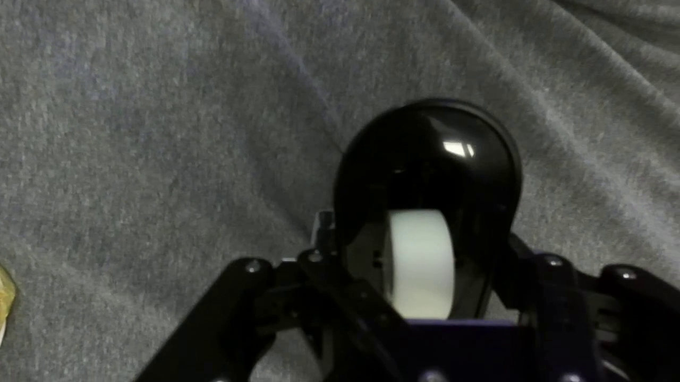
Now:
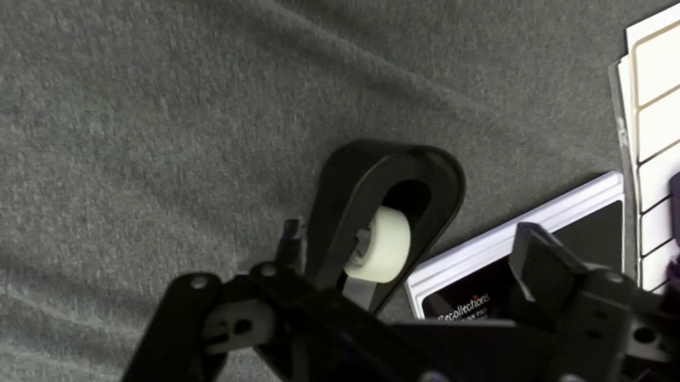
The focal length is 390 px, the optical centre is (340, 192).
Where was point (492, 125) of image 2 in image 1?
out of view
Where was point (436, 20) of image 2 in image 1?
out of view
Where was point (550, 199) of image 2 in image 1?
out of view
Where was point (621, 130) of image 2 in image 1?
out of view
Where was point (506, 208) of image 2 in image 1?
out of view
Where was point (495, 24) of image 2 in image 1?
out of view
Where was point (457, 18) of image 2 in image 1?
out of view
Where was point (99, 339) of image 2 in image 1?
out of view
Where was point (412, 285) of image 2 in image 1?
out of view
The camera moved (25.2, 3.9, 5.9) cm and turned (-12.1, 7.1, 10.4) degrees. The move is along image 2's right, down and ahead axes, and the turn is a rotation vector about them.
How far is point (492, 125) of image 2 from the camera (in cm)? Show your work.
In image 1: out of view, so can't triangulate
Depth by eye ≈ 28.4 cm
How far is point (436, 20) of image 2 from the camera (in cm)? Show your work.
In image 1: out of view, so can't triangulate
Depth by eye ≈ 24.4 cm
